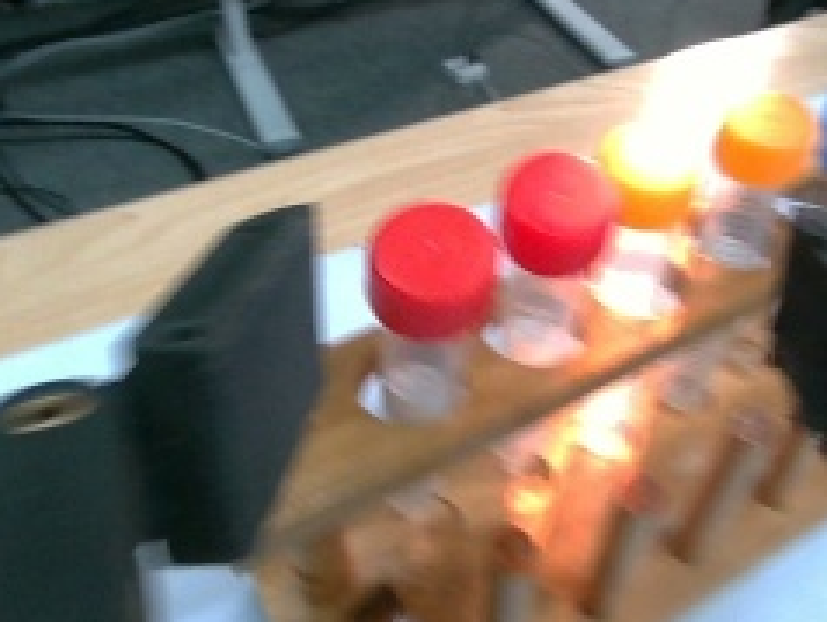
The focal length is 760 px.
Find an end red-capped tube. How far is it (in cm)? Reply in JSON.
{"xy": [432, 272], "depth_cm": 11.5}
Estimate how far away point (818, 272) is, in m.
0.083
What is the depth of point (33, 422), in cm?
6.2
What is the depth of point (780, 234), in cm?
18.5
